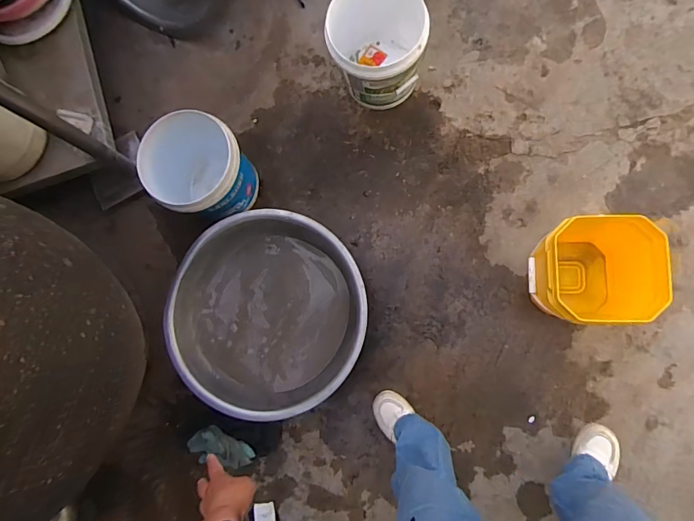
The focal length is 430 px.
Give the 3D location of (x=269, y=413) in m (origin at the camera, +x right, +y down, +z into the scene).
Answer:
(-0.205, 0.407, 1.141)

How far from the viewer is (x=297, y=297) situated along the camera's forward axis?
123.4 cm

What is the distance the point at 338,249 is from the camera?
1155mm

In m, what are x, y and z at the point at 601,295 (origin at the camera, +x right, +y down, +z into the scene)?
(0.695, 0.095, 1.156)

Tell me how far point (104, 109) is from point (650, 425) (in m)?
1.800

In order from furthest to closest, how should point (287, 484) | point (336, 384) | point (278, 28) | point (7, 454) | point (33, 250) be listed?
point (278, 28)
point (287, 484)
point (336, 384)
point (33, 250)
point (7, 454)

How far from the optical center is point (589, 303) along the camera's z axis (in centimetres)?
116.2

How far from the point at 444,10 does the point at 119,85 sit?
1.080 m

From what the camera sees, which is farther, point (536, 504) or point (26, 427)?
point (536, 504)

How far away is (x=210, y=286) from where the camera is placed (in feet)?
4.012

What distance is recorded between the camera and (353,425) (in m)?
1.199

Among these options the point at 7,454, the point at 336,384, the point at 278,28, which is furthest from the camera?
the point at 278,28

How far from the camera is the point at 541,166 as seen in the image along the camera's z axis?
123.6 centimetres

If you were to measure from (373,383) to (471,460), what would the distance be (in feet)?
1.077

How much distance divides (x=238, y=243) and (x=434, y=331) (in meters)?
0.612

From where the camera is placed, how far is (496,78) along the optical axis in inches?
50.75

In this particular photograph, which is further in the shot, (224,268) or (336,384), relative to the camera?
(224,268)

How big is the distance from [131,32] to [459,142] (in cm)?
113.4

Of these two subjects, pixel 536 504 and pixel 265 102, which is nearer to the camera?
pixel 536 504

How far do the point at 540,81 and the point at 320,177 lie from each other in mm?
718

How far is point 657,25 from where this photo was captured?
4.092 ft

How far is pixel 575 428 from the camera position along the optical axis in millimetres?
1120

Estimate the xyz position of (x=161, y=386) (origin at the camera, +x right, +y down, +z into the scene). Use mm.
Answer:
(-566, 384, 1314)
